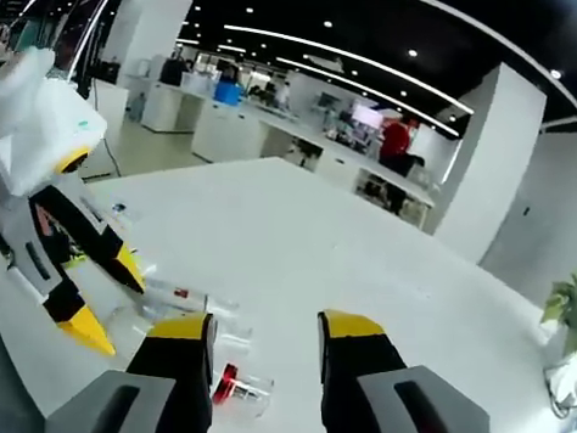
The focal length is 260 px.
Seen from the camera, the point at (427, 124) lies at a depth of 4.55 metres.
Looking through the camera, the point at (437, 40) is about 2.47 metres away.
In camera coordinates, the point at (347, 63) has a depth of 4.55 metres.
